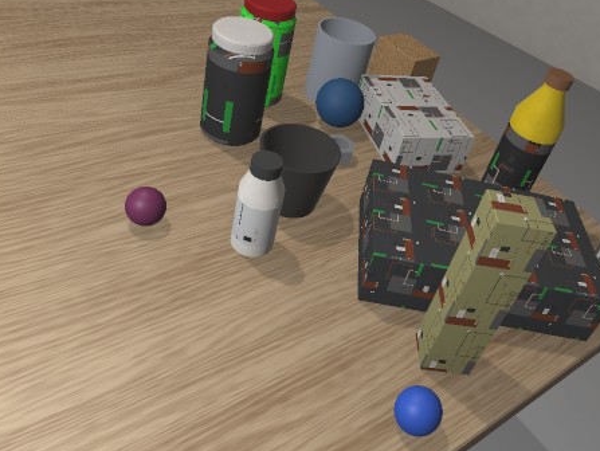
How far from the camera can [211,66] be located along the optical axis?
0.686 meters

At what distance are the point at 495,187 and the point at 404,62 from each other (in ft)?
0.906

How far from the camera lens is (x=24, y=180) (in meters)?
0.641

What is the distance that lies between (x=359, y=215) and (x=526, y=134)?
0.216 meters

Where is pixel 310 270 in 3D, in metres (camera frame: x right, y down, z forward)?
(0.012, 0.045, 0.620)

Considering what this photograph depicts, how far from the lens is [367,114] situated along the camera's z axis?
824 mm

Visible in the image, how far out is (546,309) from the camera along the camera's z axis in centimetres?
58.7

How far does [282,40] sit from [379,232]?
31.6 cm

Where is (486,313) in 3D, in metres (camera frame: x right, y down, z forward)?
(0.156, 0.073, 0.498)

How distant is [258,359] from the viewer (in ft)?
1.747

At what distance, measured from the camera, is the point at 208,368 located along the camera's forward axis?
1.698ft

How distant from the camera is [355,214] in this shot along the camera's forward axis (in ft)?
2.292

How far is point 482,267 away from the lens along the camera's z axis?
1.514ft

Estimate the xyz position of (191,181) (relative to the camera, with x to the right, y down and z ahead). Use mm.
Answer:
(-121, -50, 687)

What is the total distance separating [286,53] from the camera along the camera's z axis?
78.1 centimetres
